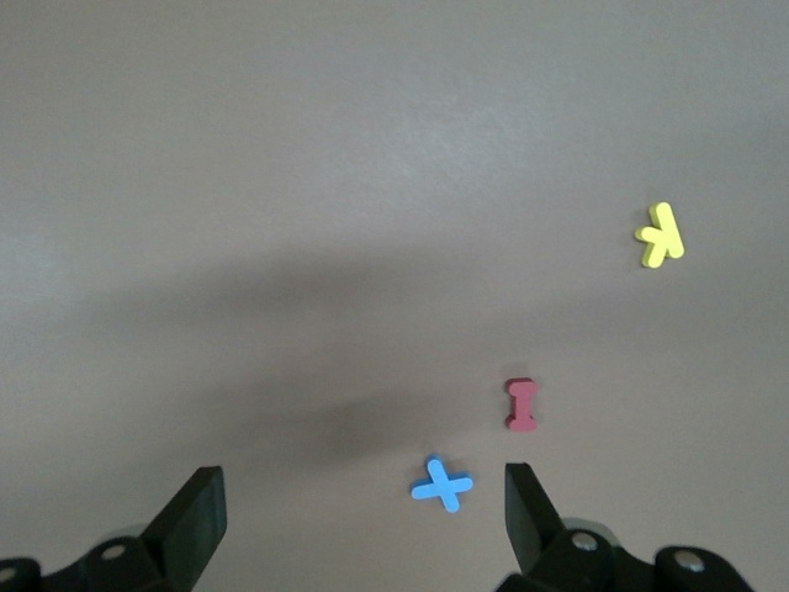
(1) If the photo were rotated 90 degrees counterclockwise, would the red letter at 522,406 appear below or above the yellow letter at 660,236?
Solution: Below
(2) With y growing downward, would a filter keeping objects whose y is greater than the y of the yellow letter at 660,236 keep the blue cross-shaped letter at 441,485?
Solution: Yes
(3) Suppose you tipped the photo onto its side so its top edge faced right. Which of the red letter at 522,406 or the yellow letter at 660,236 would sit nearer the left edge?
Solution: The red letter
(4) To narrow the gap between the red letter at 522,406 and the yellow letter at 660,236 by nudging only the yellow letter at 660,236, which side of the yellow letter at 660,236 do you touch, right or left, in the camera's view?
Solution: Right
